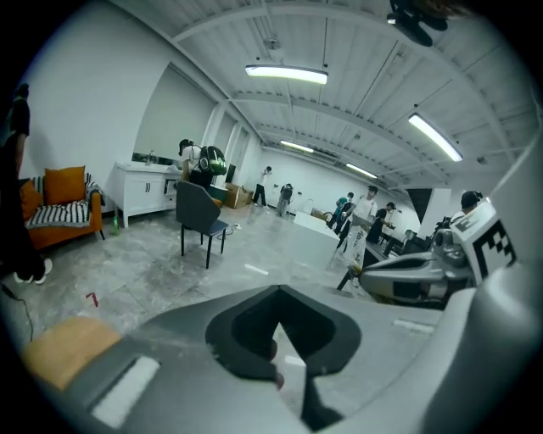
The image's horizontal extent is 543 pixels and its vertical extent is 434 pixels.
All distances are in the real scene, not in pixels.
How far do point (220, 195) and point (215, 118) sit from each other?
1.826 m

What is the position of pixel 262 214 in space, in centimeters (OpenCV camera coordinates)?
(-42.5, -24.0, 394.6)

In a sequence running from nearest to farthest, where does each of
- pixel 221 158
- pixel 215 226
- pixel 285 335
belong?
pixel 285 335
pixel 215 226
pixel 221 158

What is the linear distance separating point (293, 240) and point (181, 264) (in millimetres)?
1439

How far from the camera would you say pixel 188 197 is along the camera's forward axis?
872 mm

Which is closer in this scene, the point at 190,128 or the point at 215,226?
the point at 215,226

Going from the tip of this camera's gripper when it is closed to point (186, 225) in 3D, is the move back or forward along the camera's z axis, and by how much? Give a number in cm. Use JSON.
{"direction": "forward", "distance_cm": 88.7}

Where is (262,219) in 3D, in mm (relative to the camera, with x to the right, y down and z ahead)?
(-366, -71, 3397)

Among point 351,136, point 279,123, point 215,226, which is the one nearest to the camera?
point 215,226

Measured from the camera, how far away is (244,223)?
273.4 cm

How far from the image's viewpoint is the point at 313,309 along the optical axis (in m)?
0.073

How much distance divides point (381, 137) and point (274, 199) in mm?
3745

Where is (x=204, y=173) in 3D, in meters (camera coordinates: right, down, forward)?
(-0.902, -0.625, 1.442)

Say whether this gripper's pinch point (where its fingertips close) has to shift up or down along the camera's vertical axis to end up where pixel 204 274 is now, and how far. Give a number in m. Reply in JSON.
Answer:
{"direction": "down", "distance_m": 0.439}

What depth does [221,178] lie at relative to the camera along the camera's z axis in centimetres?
342.6

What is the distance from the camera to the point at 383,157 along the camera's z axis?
107.31 inches

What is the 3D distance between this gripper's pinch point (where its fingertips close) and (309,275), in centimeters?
172.1

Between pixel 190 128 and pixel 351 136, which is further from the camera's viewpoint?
pixel 351 136

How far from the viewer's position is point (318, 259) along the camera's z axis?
1852mm

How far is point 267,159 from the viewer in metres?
4.642

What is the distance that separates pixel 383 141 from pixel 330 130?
4.296ft

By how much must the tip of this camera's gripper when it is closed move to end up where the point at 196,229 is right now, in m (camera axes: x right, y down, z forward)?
(-0.693, 0.004, 0.886)

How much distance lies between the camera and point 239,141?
145.14 inches

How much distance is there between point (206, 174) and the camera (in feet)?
4.805

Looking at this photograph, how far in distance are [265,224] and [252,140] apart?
3.118m

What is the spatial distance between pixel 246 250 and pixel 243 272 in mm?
467
